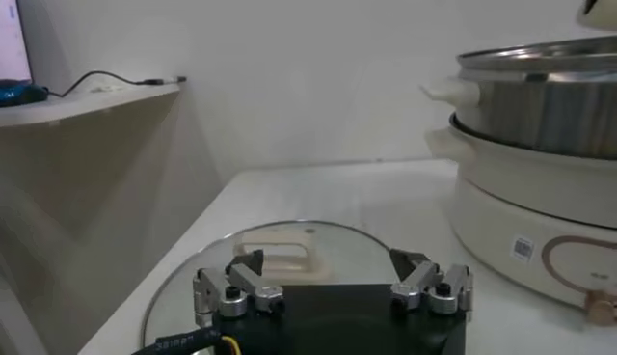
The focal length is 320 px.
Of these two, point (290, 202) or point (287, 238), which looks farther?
point (290, 202)

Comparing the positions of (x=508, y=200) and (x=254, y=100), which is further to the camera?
(x=254, y=100)

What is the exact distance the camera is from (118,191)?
77.4 centimetres

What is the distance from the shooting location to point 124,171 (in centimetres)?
75.3

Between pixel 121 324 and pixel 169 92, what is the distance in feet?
1.490

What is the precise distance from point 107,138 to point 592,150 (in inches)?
33.21

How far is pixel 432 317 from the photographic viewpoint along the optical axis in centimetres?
14.8

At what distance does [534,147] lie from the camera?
0.261 metres

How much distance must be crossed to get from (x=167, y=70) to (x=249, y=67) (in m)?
0.178

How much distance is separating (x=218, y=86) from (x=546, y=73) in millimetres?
580

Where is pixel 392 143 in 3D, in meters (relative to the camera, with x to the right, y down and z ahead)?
(0.173, -0.079, 0.675)

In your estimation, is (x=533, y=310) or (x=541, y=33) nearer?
(x=533, y=310)

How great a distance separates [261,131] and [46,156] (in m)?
0.534

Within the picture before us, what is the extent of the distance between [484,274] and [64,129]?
0.877 meters

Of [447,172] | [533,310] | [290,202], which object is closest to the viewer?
[533,310]

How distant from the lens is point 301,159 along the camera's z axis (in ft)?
2.326

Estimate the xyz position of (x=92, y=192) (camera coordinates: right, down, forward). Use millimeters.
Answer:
(-546, 30, 781)

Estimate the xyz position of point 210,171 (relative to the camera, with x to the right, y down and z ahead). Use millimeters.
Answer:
(-235, -22, 737)

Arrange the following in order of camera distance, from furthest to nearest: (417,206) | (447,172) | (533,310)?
(447,172)
(417,206)
(533,310)

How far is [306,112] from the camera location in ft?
2.196

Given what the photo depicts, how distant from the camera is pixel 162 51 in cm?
65.0

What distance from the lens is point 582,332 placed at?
0.862 ft

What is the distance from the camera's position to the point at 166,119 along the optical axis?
70.1cm
